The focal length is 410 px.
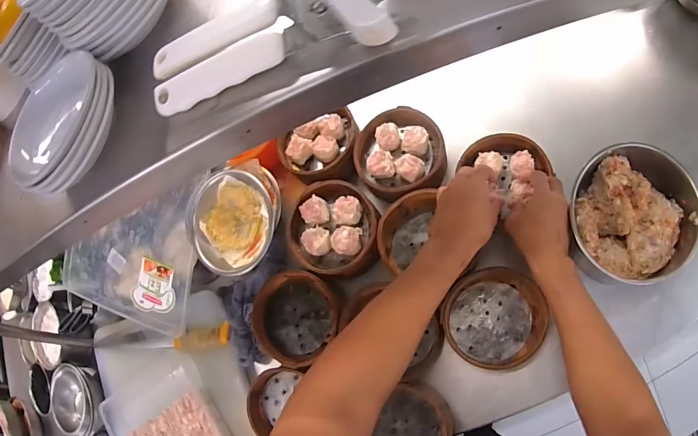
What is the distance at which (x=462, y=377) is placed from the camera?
1.961 ft

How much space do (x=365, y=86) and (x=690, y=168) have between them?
60.8 centimetres

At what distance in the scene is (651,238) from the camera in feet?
1.472

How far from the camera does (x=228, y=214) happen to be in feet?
2.134

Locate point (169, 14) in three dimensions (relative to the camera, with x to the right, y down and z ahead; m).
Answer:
(-0.166, -0.170, 0.303)

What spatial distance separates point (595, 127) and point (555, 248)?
32.6 centimetres

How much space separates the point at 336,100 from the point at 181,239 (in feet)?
1.635

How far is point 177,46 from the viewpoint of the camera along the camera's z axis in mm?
241

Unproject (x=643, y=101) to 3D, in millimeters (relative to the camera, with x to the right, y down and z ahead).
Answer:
(545, -213, 599)

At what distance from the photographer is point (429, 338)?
55.5cm

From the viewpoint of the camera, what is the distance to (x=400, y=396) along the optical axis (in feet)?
1.805

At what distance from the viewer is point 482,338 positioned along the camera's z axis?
1.769 feet

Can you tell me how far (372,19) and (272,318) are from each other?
591mm

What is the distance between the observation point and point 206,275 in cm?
70.6

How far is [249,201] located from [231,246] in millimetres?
79

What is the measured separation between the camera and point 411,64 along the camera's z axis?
23.4 cm

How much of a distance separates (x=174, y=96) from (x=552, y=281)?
42.5 centimetres

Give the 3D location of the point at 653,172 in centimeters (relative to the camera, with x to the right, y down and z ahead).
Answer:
(47.7, -6.3, 51.4)
